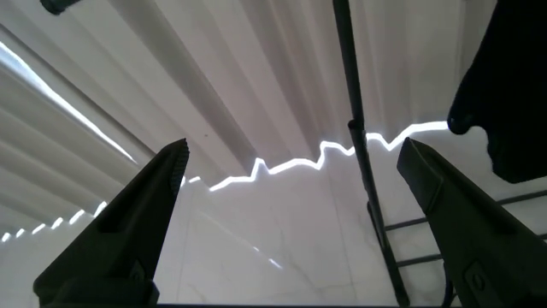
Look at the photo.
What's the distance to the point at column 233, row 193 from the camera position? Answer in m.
approximately 1.433 m
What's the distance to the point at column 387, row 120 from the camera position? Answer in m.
approximately 1.233 m
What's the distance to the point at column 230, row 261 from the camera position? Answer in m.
approximately 1.234 m
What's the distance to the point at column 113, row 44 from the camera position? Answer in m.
approximately 0.946 m
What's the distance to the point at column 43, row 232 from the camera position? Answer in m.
approximately 1.794 m
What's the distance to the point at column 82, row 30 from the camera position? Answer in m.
approximately 0.912 m
